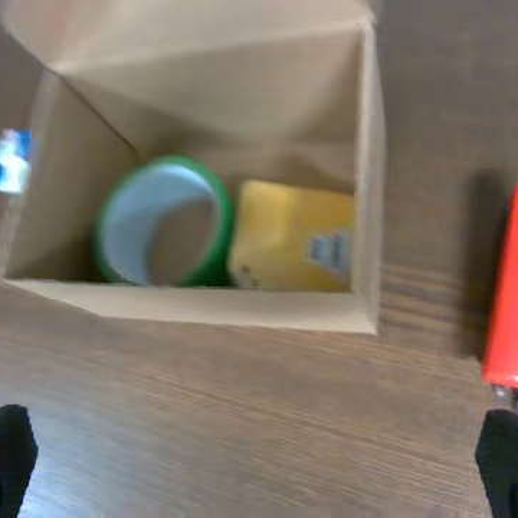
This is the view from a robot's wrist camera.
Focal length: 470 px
Prompt: To protect a centred gripper from the tape roll, on which side should a bumper pad go, left or right?
Options: right | left
Response: left

Prompt: To drop the tape roll out of the shot soonest, which way should the camera pan, right or left?
Options: left | right
Response: right

